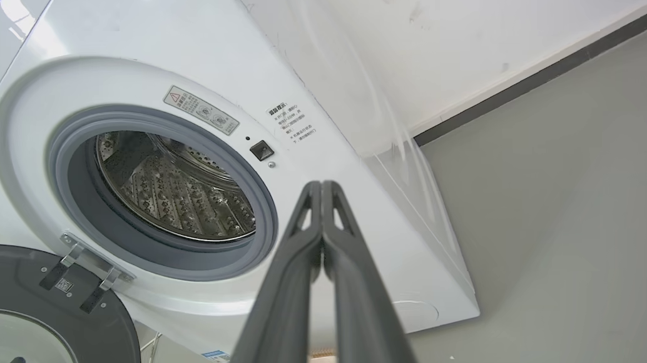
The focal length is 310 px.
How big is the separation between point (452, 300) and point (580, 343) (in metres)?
0.18

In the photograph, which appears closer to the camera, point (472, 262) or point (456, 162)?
point (472, 262)

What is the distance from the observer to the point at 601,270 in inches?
19.08

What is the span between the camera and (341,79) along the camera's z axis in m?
0.45

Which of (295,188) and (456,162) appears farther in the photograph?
(456,162)

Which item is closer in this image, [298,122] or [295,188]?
[298,122]

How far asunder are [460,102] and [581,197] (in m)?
0.42

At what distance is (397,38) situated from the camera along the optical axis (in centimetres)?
80.6

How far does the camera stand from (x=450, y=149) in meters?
0.91

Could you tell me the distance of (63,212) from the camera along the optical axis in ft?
1.57

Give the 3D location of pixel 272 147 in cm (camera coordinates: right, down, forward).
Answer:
(-6.1, -4.2, 36.8)

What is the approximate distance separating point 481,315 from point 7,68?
2.491 ft

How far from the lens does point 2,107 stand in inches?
13.85

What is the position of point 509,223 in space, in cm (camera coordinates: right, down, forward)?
(38.0, 8.5, 63.9)

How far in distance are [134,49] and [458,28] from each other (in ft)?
2.50

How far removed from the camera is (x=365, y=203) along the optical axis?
1.271 ft

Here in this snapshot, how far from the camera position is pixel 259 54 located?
28.4 centimetres

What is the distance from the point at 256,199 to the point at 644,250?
589 millimetres

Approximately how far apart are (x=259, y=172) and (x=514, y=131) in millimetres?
712

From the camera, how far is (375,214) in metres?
0.40

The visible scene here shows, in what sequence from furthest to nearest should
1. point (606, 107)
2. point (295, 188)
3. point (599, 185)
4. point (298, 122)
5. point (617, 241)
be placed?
point (606, 107)
point (599, 185)
point (617, 241)
point (295, 188)
point (298, 122)

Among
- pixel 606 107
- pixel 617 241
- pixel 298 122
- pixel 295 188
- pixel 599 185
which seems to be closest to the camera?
pixel 298 122

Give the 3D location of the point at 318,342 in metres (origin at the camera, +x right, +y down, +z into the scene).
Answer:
(-0.011, 0.296, 0.578)
